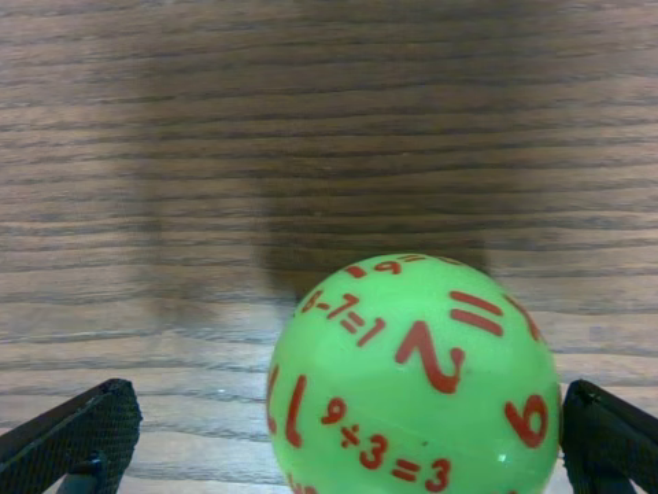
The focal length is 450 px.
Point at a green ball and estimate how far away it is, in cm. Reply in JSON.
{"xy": [414, 383], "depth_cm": 7.8}
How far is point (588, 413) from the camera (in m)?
0.084
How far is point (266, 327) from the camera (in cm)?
13.8
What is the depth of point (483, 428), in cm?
7.7
